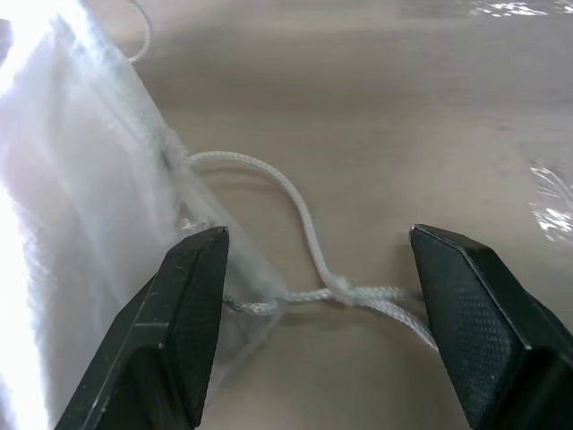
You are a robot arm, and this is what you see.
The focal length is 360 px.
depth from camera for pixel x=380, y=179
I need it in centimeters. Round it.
12 centimeters
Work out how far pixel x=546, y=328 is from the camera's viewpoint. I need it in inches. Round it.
2 inches
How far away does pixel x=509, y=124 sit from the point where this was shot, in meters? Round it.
0.12 meters
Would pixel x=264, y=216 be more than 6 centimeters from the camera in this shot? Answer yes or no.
yes
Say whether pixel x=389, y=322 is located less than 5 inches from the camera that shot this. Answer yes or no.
yes
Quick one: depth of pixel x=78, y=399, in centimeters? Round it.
6 centimeters
